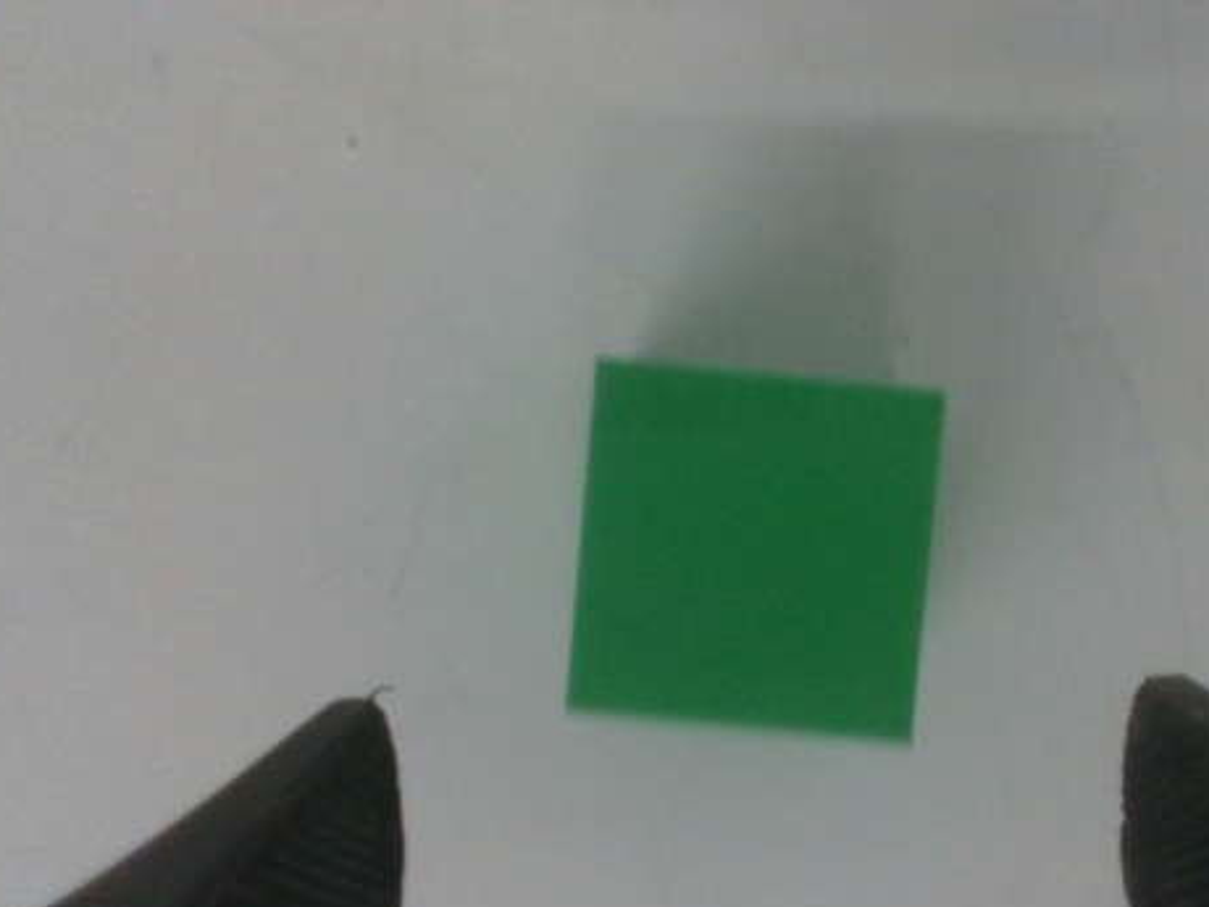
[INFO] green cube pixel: column 760, row 550
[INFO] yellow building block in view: No
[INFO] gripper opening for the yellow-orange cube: Not visible
